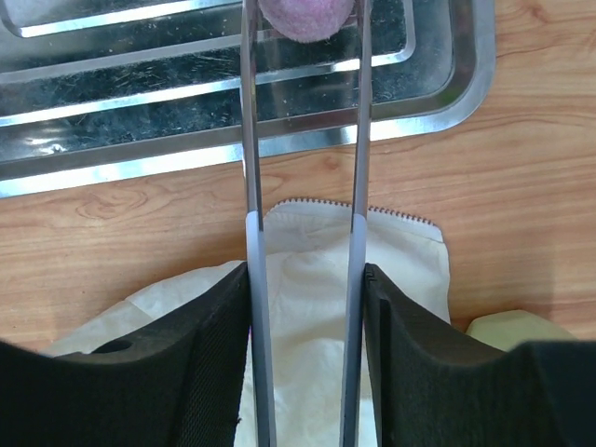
Query: Give me the depth of the point at (313, 232).
Result: 24.1 centimetres
Query: Give me the depth of the point at (436, 222).
Result: 24.5 centimetres
Query: Give me the depth of the point at (462, 242).
Result: 24.8 centimetres
Query: Give me the depth of the point at (562, 62).
Result: 21.6 centimetres
Query: Give me the depth of the point at (526, 138).
Result: 22.8 centimetres
